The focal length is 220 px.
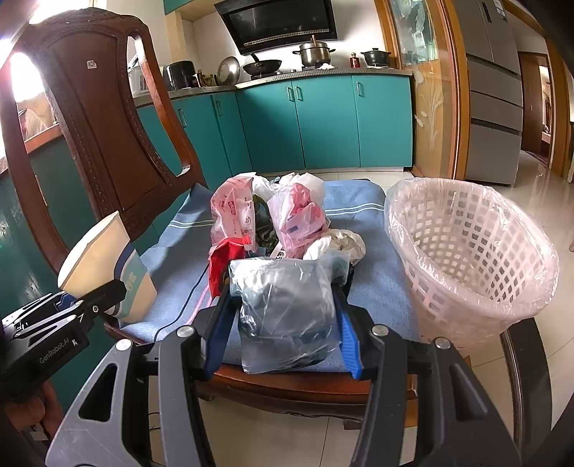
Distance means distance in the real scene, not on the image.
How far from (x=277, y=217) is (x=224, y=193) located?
0.349ft

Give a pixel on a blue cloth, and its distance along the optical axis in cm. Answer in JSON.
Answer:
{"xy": [362, 283], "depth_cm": 23.1}

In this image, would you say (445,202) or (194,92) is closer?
(445,202)

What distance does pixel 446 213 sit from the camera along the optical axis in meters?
0.32

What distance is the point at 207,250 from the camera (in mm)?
351

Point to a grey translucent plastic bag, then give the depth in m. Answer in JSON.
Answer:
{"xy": [287, 312], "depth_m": 0.104}

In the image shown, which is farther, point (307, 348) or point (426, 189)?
point (426, 189)

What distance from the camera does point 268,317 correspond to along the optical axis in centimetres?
10.4

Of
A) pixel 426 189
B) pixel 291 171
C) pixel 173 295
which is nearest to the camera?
pixel 173 295

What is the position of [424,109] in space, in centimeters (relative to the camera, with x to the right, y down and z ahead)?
(88.5, -78.0, 102.3)

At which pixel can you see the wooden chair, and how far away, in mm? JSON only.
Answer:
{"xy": [118, 151], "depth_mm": 285}

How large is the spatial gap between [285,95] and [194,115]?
695 millimetres

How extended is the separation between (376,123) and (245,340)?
1606 mm

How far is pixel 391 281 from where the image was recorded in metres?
0.22

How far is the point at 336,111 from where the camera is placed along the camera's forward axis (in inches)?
52.32

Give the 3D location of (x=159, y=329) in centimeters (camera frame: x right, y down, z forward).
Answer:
(-14.5, 11.1, 21.0)

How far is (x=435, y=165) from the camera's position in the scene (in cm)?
104.4

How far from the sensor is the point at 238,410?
0.45 meters

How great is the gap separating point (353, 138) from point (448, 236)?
1290 mm

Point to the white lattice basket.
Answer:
[477,259]

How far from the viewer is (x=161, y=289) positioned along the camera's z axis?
28.6 cm
